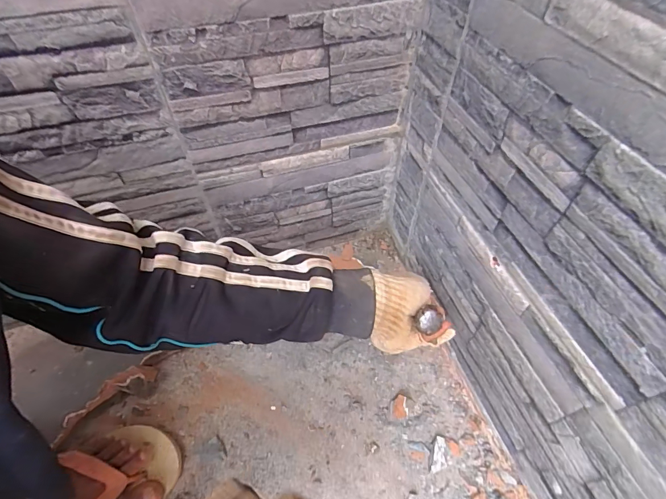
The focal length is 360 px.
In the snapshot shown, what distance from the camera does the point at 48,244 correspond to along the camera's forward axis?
22.9cm

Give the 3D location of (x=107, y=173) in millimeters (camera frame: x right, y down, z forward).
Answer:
(-232, -78, 375)

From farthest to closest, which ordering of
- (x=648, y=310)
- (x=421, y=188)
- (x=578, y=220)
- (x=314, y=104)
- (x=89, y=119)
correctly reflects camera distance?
(x=421, y=188), (x=314, y=104), (x=89, y=119), (x=578, y=220), (x=648, y=310)

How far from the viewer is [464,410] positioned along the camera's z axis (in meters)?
0.452

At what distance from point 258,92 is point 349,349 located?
34.0cm

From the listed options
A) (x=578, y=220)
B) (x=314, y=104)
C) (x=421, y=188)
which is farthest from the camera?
(x=421, y=188)

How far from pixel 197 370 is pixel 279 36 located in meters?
0.413

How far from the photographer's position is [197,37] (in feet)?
0.997

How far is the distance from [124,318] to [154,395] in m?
0.246

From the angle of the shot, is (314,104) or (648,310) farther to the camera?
(314,104)

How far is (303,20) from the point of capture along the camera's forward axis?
0.319 m

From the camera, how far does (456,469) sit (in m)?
0.416

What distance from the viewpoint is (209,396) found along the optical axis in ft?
1.538

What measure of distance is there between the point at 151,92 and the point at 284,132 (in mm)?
133

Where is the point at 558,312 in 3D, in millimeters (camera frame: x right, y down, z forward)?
(173, 48, 280)

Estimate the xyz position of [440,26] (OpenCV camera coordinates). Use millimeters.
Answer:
(96, -200, 327)

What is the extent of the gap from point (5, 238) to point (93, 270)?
5.2cm

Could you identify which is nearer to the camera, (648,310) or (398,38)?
(648,310)

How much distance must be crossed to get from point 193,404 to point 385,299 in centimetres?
29.2

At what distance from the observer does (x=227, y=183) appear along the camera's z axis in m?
0.434

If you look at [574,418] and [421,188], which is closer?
[574,418]

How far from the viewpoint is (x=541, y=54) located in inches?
9.30

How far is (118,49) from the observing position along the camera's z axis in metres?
0.293
